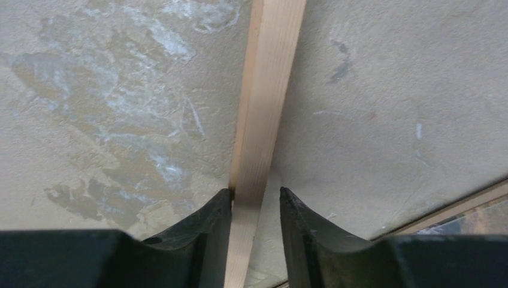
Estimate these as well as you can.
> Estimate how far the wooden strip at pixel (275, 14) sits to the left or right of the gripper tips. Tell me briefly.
0.8 centimeters right, approximately.
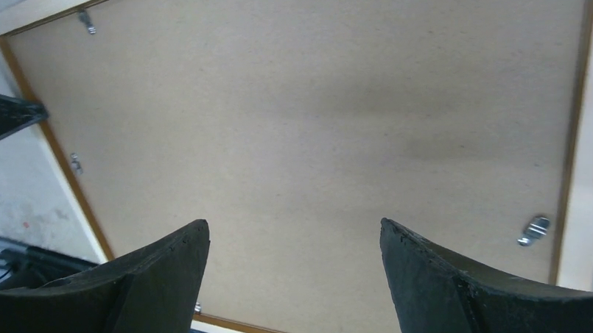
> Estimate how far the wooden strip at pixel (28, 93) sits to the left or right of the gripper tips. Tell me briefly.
26.4 centimeters left, approximately.
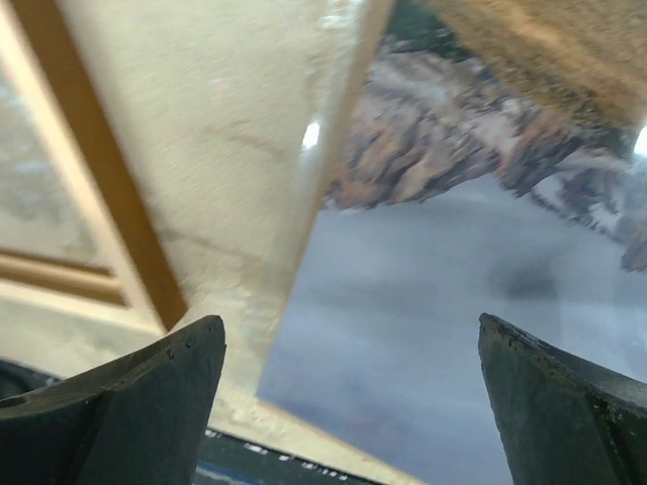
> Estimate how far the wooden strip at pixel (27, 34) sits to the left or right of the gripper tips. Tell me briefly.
10.6 centimeters left, approximately.
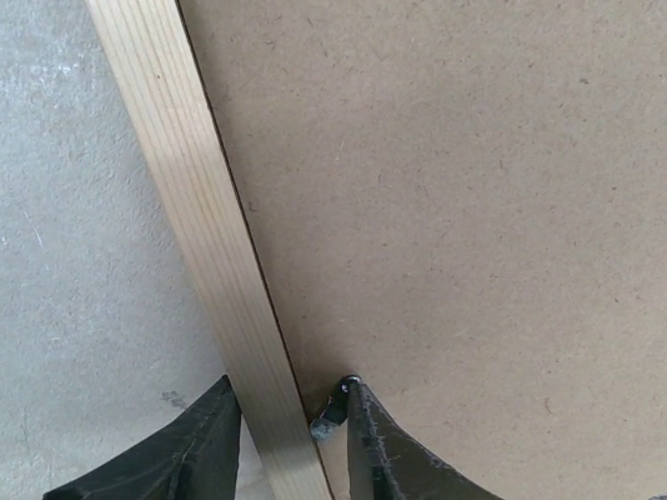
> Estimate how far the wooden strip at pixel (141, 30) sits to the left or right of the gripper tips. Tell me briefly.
2.6 centimeters left, approximately.
